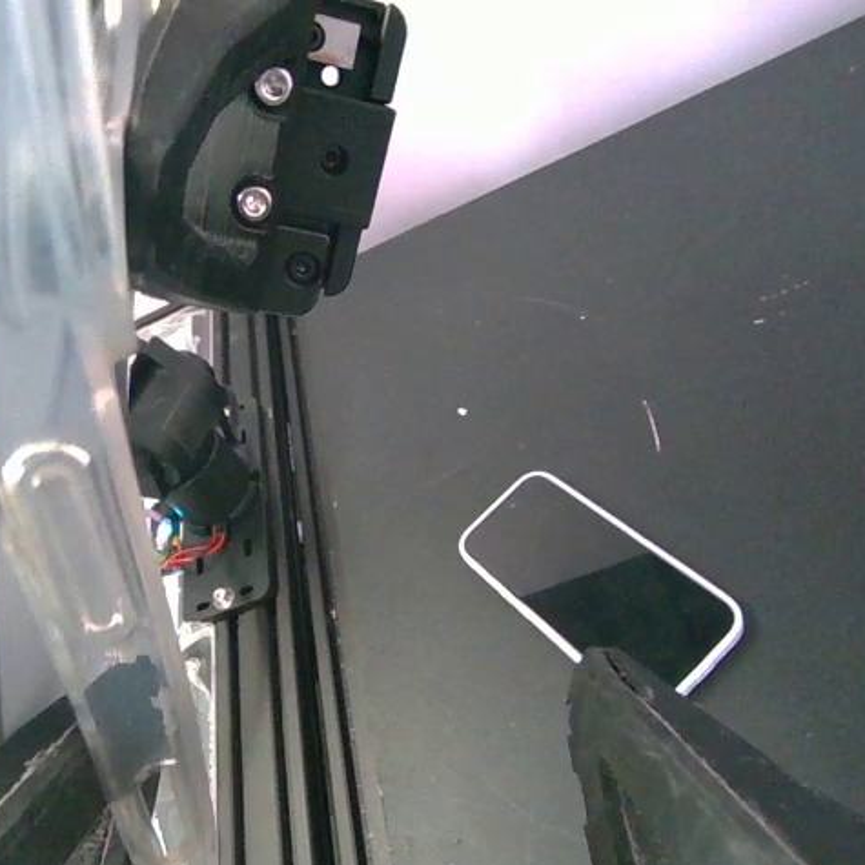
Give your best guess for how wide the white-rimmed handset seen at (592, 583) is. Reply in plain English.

The span of the white-rimmed handset seen at (592, 583) from edge to edge is 8.0cm.

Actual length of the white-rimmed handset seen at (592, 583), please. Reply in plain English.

The span of the white-rimmed handset seen at (592, 583) along its longest direction is 15.7cm.

